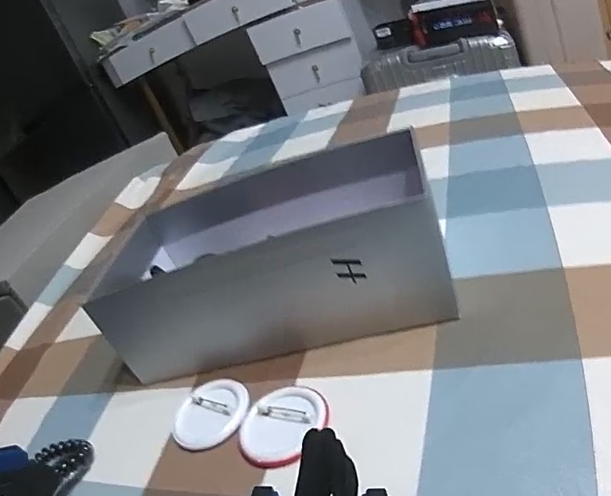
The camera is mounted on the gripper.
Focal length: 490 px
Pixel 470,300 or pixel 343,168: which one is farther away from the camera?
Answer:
pixel 343,168
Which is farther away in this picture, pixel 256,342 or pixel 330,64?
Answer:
pixel 330,64
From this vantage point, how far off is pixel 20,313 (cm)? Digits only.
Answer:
48.3
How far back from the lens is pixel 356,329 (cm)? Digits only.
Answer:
22.7
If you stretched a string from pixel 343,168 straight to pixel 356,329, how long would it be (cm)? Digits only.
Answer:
10.4
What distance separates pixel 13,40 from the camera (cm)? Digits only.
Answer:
176.1
